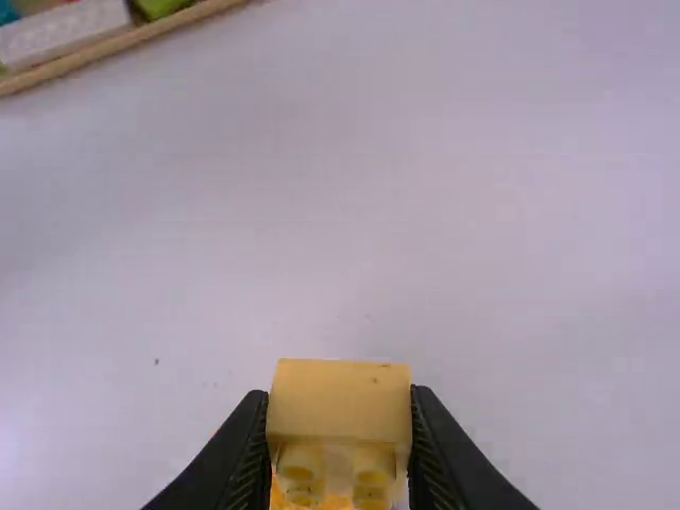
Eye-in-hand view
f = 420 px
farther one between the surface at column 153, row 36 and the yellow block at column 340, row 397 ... the surface at column 153, row 36
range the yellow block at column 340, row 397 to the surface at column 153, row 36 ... 322 mm
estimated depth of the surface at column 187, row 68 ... 299 mm
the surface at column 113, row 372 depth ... 254 mm
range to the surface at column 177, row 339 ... 256 mm
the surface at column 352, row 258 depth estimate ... 260 mm
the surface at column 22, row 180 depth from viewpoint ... 288 mm
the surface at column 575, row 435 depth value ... 228 mm
